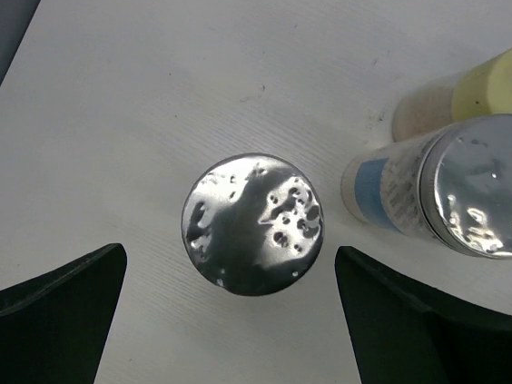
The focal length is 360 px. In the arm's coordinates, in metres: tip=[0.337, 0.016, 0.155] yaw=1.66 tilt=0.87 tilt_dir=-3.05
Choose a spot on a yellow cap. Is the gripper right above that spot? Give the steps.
Yellow cap: pixel (502, 85)
Spot straight below the gripper: (229, 252)
Gap right in the picture: about 0.135 m
Gap up in the picture: about 0.080 m
Picture right, in the arm's axes = (cos(yaw), sin(yaw)) = (cos(1.66), sin(1.66)) = (-0.089, 0.996)
Picture up, in the arm's axes = (-sin(yaw), cos(yaw)) = (-0.996, -0.089)
Move = gap right * picture right + gap up * picture up = 0.135 * (-0.089, 0.996) + 0.080 * (-0.996, -0.089) = (-0.092, 0.127) m
Goal = tip + move = (0.337, 0.016) + (-0.092, 0.127) = (0.245, 0.143) m
Length of the move = sqrt((-0.092)^2 + 0.127^2) = 0.157 m
Lined up (within 0.02 m)? 0.157 >= 0.02, so no
